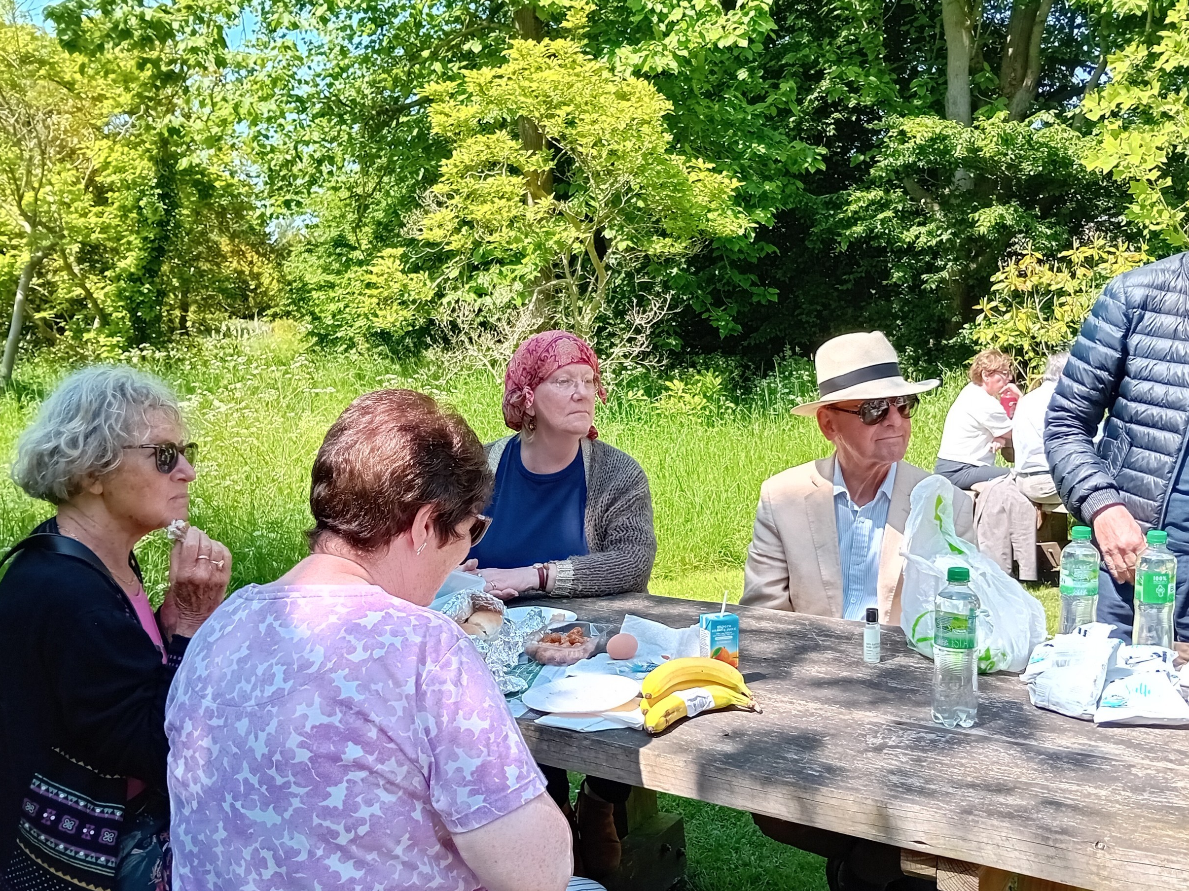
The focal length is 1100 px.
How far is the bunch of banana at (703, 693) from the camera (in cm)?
226.2
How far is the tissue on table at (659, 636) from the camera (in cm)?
268.2
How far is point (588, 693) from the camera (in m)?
2.346
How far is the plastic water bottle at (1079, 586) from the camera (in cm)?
263.9
